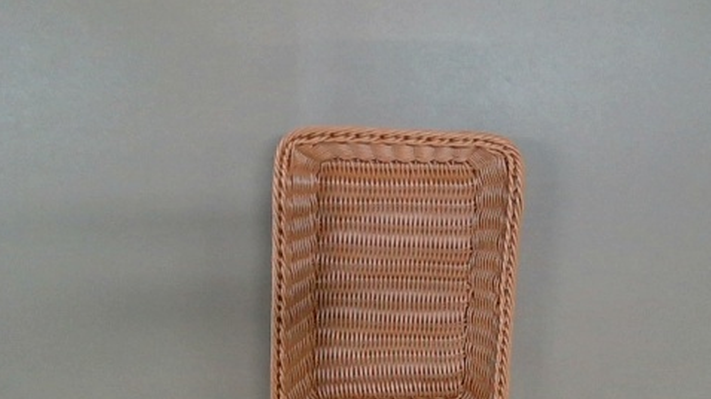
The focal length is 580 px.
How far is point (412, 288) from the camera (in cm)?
63.9
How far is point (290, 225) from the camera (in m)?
0.58
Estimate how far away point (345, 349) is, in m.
0.65
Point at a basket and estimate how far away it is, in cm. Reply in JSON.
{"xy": [399, 222], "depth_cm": 62.7}
